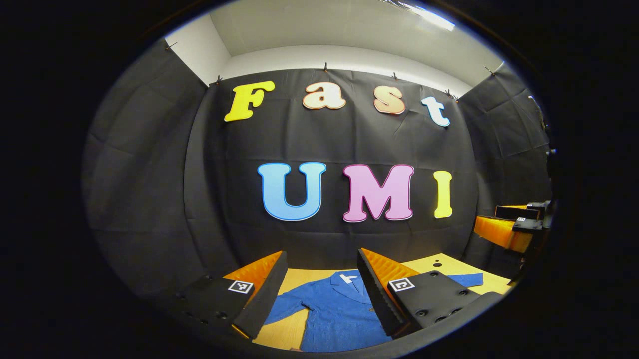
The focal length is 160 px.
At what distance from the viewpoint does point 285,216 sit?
0.760 metres

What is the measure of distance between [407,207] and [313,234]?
515mm

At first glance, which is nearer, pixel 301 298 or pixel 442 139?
pixel 301 298

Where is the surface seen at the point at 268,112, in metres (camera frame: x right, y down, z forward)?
(-0.265, -0.435, 0.744)

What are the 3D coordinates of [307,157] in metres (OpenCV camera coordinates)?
(-0.051, -0.143, 0.754)

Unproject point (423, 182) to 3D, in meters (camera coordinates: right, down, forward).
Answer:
(0.568, -0.011, 0.732)

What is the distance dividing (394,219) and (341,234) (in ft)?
0.940

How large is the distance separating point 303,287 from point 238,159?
0.774 meters

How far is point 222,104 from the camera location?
2.445ft

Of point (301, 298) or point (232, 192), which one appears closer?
point (301, 298)

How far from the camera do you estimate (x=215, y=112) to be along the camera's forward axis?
2.452 ft

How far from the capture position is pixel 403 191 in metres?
0.730

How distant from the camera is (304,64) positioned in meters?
0.754

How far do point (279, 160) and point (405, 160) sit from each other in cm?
64.1

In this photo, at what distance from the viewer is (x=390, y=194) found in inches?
28.87

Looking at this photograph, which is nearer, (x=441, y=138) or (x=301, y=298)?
(x=301, y=298)

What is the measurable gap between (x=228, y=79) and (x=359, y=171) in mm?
1109

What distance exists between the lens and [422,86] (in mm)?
710

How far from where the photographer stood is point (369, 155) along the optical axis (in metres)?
0.746

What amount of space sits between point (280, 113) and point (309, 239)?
2.477 feet

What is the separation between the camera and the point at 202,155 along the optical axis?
74.0 centimetres
